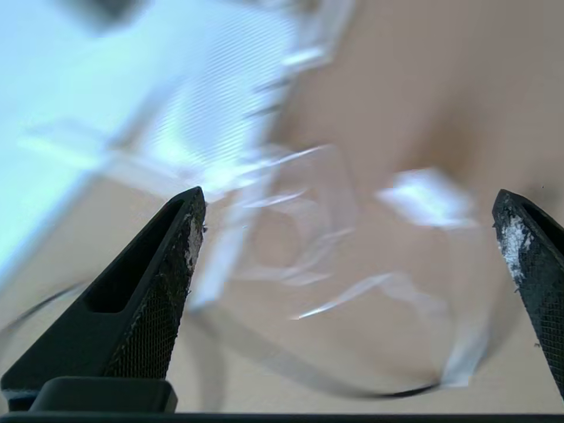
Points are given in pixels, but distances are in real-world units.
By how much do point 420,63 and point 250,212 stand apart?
22.3 centimetres

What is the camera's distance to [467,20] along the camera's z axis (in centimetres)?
36.5

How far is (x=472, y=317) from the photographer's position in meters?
0.341

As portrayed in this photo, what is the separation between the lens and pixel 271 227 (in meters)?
0.361

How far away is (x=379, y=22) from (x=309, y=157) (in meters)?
0.152

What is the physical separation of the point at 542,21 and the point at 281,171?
0.306 meters

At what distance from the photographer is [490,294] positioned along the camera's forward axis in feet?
1.114

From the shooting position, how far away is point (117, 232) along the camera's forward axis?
0.380m

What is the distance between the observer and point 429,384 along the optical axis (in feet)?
1.119

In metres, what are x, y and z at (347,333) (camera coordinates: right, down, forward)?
(0.065, 0.120, 0.368)

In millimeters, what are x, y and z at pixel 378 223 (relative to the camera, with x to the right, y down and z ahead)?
(95, 12, 366)

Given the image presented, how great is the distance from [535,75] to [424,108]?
4.70 inches

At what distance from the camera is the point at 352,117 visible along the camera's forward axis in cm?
36.2

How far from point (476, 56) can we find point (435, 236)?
0.186 meters

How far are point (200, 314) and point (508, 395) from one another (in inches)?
11.46

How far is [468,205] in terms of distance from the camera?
0.356m

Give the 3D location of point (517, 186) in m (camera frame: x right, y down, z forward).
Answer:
(0.228, -0.024, 0.347)

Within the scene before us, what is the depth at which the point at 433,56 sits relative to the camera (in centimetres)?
36.7
